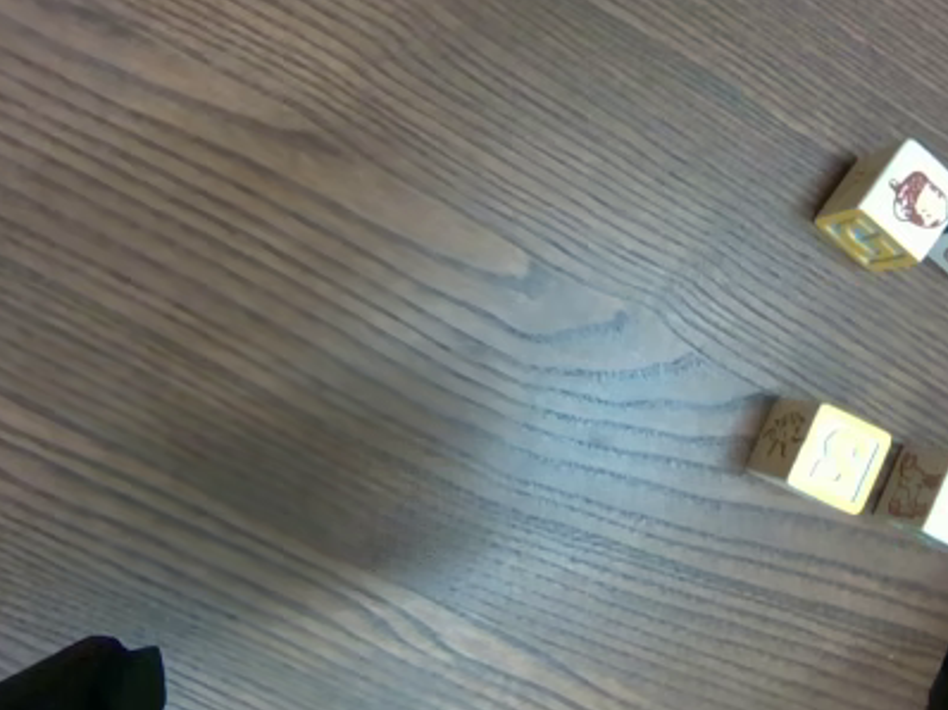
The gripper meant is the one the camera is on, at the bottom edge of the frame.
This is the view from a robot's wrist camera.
[INFO] the yellow cube located at x=822, y=449 from gripper fingertips: 197 millimetres.
